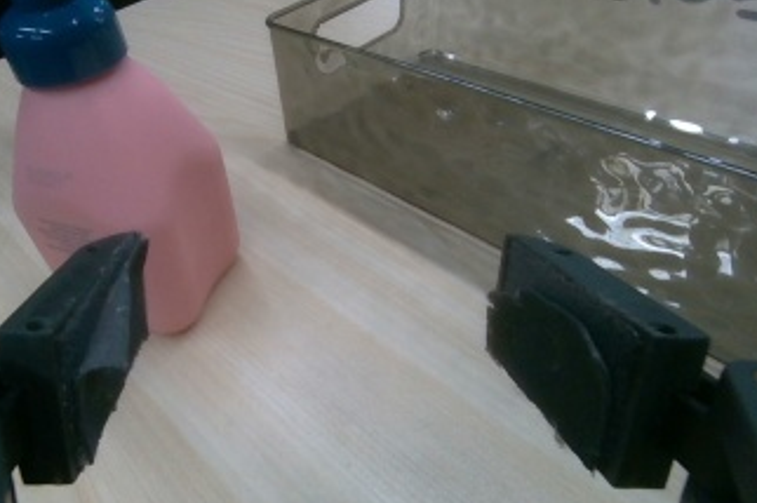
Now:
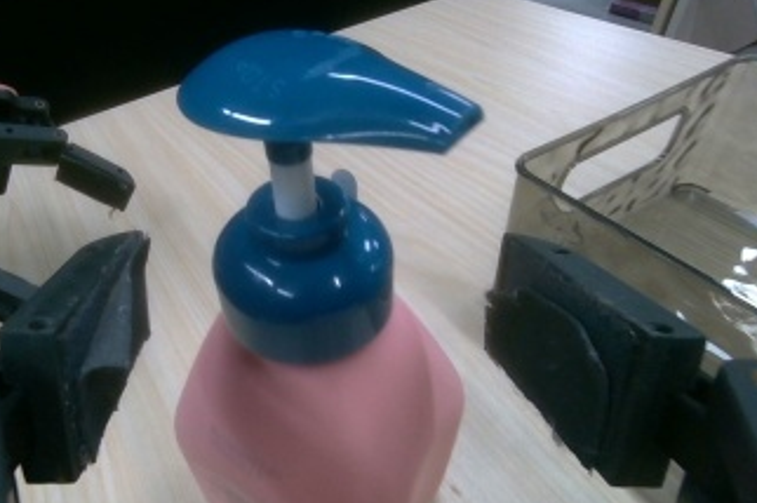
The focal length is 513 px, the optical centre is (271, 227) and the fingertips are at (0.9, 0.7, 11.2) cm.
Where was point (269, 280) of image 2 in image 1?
[33, 29]
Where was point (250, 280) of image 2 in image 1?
[23, 35]
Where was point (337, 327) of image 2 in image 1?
[83, 57]
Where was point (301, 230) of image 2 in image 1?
out of view
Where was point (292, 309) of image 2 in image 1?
[52, 43]
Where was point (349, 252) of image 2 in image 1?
[80, 7]
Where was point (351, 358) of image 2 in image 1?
[102, 84]
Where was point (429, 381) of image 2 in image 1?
[173, 117]
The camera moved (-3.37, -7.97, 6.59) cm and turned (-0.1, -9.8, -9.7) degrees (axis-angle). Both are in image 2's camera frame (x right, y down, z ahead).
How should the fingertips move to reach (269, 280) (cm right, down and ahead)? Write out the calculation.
Match in image 1: (33, 29)
Lens distortion: small
Without the rotation = (33, 29) rotated by (0.1, 9.8, 9.7) degrees = (166, 11)
Disparity in y = 11 − 280 = -269 px
Pixels from centre = 11 − 227 = -216 px
Depth = (focal length × move down − pixels from centre × move ahead) / disparity = (513 × (-7.97) − (-216) × 6.59) / (-269) = (-4088.61 − (-1423.44)) / (-269) = -2665.17 / (-269) = 9.9 cm
Right of the camera = (x − centre x) × depth / focal length = (269 − 271) × 9.9 / 513 = 0.0 cm
Down from the camera = (y − centre y) × depth / focal length = (280 − 227) × 9.9 / 513 = 1.0 cm
Offset = (right, down, depth) − fingertips = (0.0, 1.0, 9.9) − (0.9, 0.7, 11.2) = (-0.9, 0.3, -1.3) cm
Would the fingertips close on that exact spot? yes
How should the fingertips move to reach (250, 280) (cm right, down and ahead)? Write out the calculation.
Match in image 1: (23, 35)
Lens distortion: small
Without the rotation = (23, 35) rotated by (0.1, 9.8, 9.7) degrees = (156, 16)
Disparity in y = 16 − 280 = -264 px
Pixels from centre = 16 − 227 = -211 px
Depth = (focal length × move down − pixels from centre × move ahead) / disparity = (513 × (-7.97) − (-211) × 6.59) / (-264) = (-4088.61 − (-1390.49)) / (-264) = -2698.12 / (-264) = 10.2 cm
Right of the camera = (x − centre x) × depth / focal length = (250 − 271) × 10.2 / 513 = -0.4 cm
Down from the camera = (y − centre y) × depth / focal length = (280 − 227) × 10.2 / 513 = 1.1 cm
Offset = (right, down, depth) − fingertips = (-0.4, 1.1, 10.2) − (0.9, 0.7, 11.2) = (-1.3, 0.4, -1.0) cm
Would the fingertips close on that exact spot? yes
